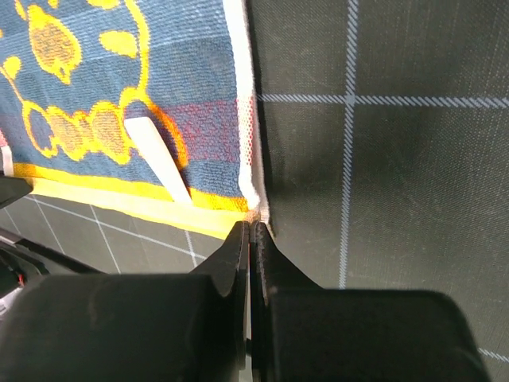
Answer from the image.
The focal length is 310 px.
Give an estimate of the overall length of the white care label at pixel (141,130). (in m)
0.054 m
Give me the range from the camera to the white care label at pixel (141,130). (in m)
0.164 m
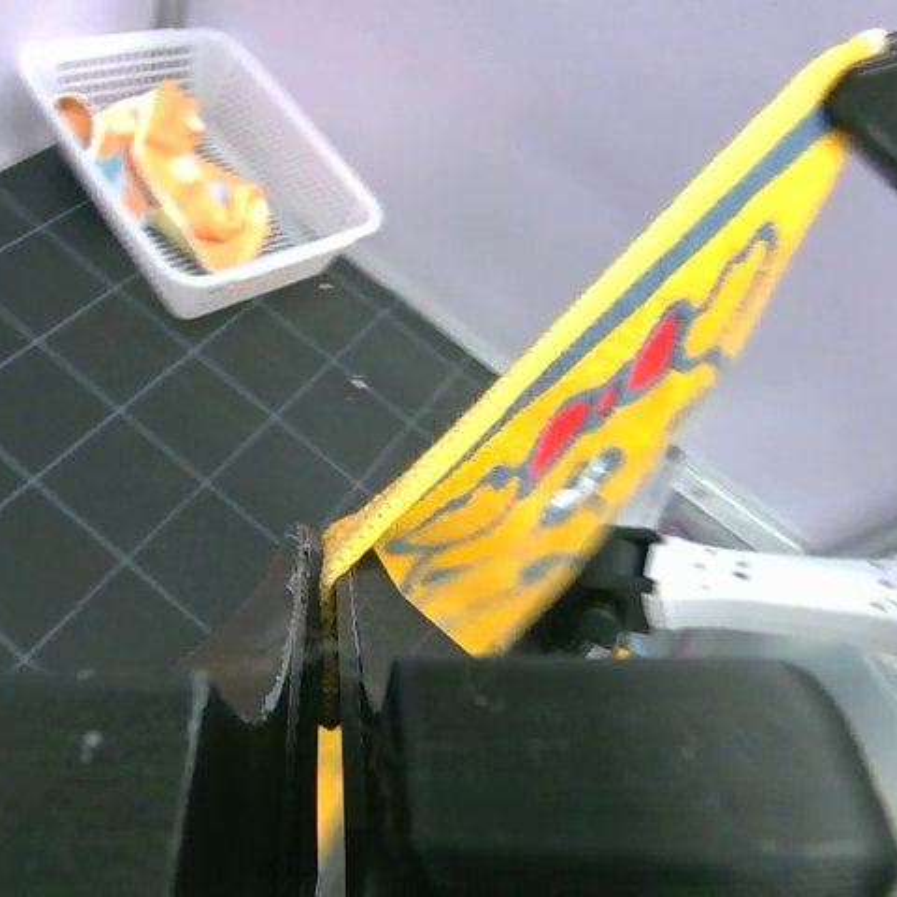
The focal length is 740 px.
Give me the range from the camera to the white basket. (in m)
0.875 m
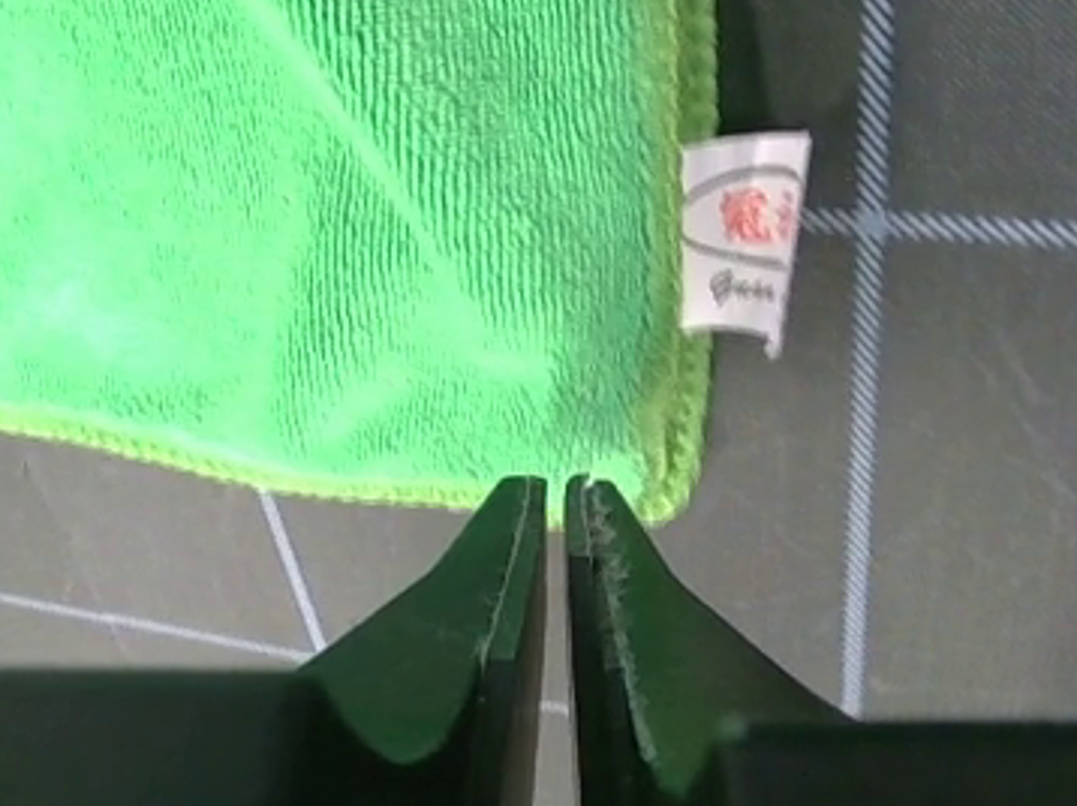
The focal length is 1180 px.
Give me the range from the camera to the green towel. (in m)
0.147 m
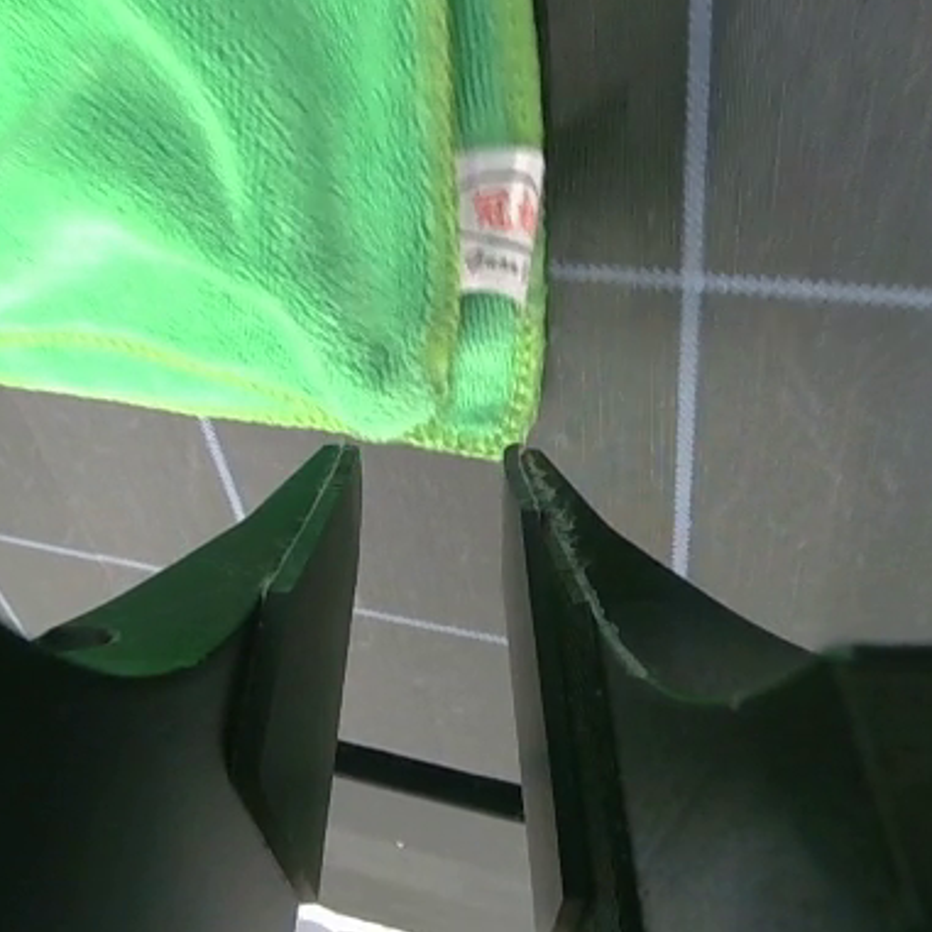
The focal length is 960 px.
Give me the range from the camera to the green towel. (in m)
0.144 m
